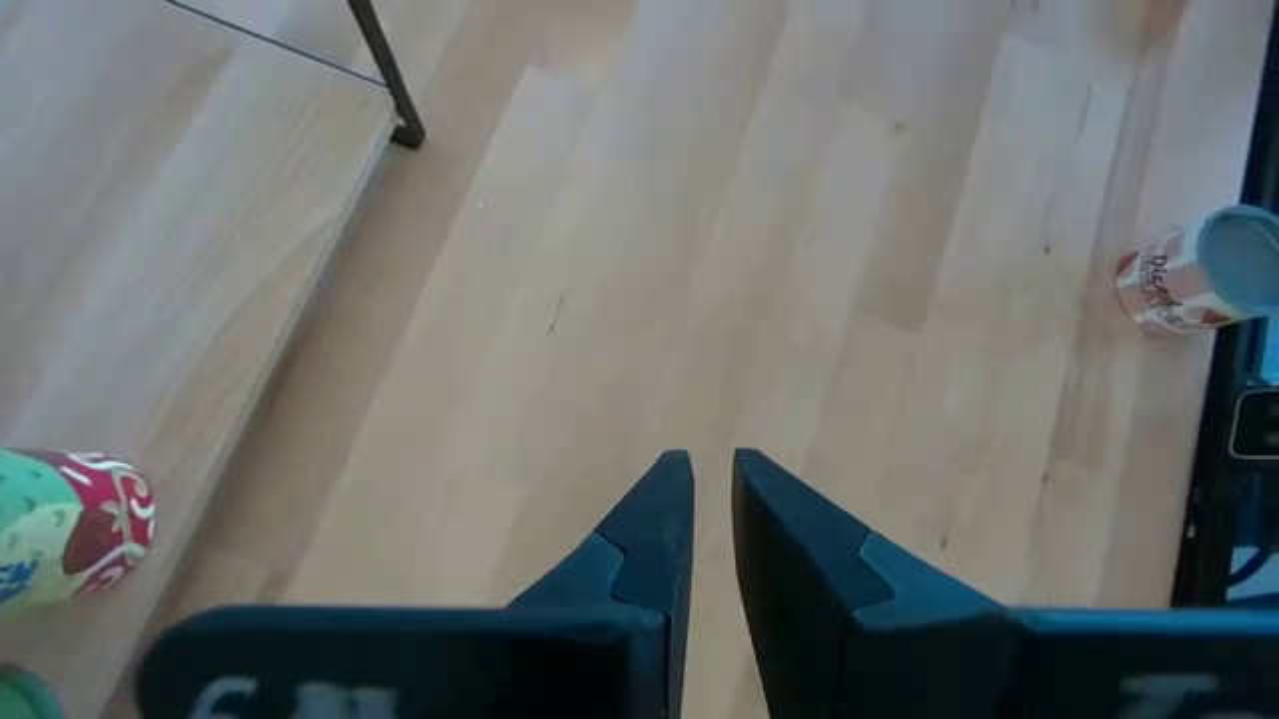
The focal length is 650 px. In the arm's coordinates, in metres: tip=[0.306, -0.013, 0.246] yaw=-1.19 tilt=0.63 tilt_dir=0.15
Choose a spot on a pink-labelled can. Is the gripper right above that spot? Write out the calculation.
Pink-labelled can: pixel (1196, 282)
Going straight down, the gripper lands at: (590, 520)
Error right in the image ≈ 0.332 m
Error up in the image ≈ 0.128 m
Image right, in the arm's axes = (cos(yaw), sin(yaw)) = (cos(-1.19), sin(-1.19)) = (0.372, -0.928)
Image up, in the arm's axes = (-sin(yaw), cos(yaw)) = (0.928, 0.372)
Move = error right × image right + error up × image up = 0.332 × (0.372, -0.928) + 0.128 × (0.928, 0.372) = (0.242, -0.260) m
Target = tip + move = (0.306, -0.013) + (0.242, -0.260) = (0.548, -0.273) m
Length of the move = √(0.242² + (-0.260)²) = 0.355 m
Lined up (within 0.02 m)? 0.355 ≥ 0.02, so no
